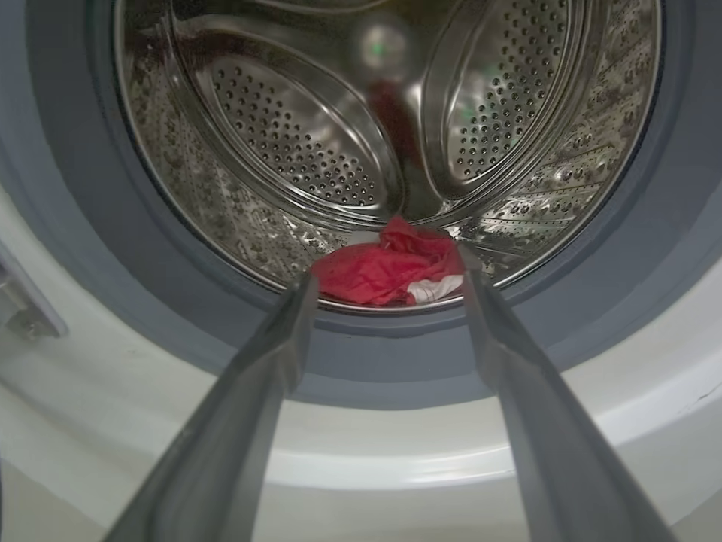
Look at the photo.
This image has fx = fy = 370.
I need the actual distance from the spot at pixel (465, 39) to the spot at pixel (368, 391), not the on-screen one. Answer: 43.7 centimeters
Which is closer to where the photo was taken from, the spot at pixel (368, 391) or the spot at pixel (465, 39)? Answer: the spot at pixel (368, 391)
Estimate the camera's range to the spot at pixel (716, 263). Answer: 17.0 centimeters
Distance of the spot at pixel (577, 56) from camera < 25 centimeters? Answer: no
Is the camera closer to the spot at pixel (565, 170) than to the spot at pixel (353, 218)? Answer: yes
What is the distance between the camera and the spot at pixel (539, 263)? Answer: 26.9 centimeters
